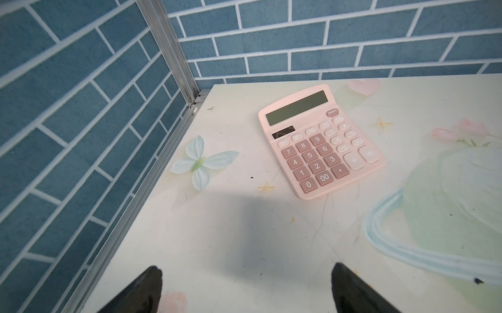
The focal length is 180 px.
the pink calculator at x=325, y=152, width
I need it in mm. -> Close to 121 mm.
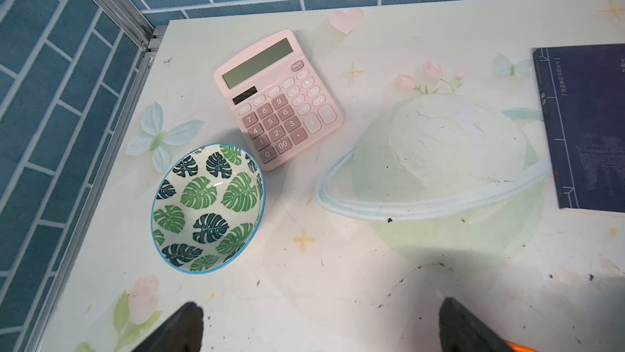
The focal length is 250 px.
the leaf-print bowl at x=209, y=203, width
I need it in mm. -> Close to 111 mm.
